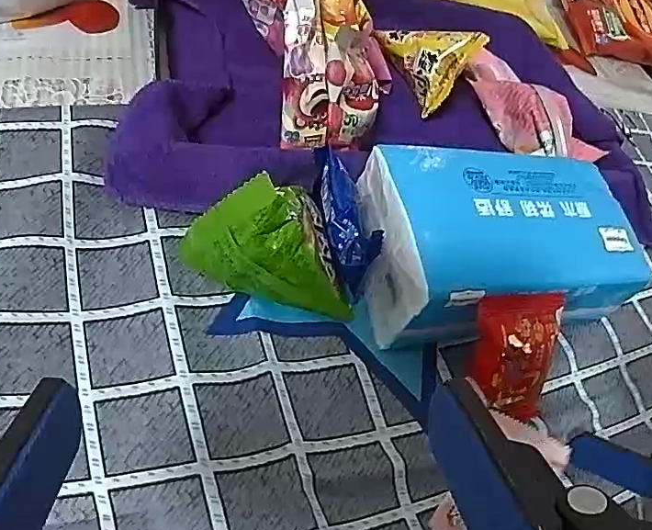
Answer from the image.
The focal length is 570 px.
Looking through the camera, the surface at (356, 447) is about 0.236 m away.
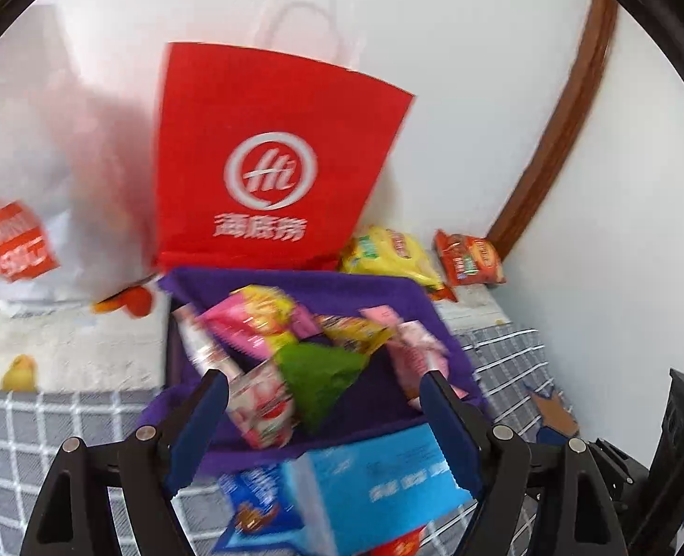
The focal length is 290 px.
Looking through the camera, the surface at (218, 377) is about 0.097 m away.
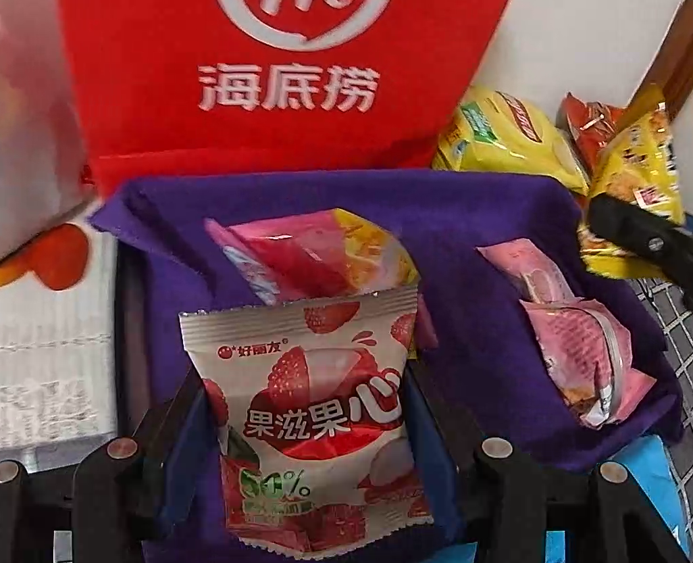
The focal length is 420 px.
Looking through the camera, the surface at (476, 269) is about 0.271 m away.
